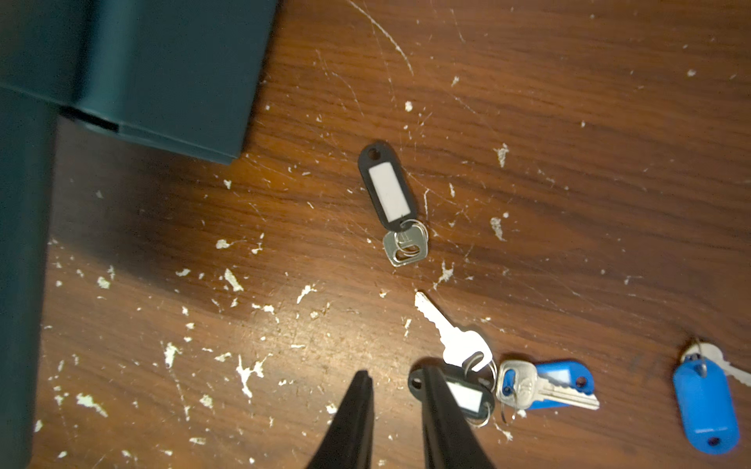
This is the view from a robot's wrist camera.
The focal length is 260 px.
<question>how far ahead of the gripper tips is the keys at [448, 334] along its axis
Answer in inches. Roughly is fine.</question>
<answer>2 in</answer>
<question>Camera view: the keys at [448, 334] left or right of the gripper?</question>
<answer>Right</answer>
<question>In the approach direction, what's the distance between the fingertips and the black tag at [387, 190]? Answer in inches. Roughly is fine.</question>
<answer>4 in</answer>
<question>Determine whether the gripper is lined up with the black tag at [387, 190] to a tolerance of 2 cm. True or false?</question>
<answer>False</answer>
